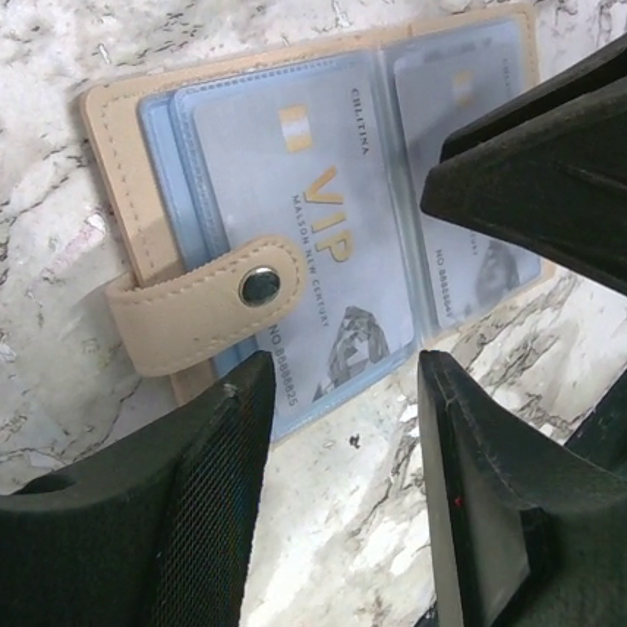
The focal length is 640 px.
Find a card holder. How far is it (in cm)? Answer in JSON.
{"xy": [268, 151], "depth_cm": 16.2}
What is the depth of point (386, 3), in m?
0.188
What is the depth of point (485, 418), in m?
0.100
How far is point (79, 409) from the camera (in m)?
0.147
